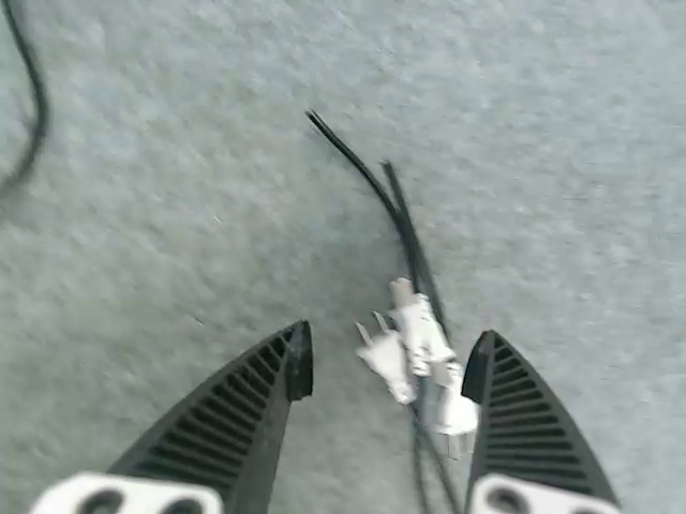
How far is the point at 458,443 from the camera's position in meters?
0.280

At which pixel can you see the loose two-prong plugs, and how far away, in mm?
(419, 333), 274 mm

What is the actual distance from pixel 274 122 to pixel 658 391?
0.320 meters

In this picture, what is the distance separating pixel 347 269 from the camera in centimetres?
26.6

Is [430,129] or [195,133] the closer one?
[195,133]

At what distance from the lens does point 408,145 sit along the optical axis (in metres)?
0.292

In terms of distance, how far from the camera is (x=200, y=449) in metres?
0.087

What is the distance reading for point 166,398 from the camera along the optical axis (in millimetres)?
225

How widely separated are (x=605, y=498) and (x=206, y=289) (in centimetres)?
19.5

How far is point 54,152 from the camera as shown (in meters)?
0.221

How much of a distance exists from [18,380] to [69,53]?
15.0 cm

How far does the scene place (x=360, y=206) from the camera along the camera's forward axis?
0.900ft

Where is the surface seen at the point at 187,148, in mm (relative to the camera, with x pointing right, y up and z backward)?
(-75, 52, -243)

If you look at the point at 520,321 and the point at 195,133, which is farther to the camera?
the point at 520,321

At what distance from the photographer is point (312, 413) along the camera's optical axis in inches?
9.78

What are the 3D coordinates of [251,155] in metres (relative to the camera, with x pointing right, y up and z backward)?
(-0.045, 0.051, -0.255)

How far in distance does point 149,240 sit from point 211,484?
17.1cm

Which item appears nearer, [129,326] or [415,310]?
[129,326]
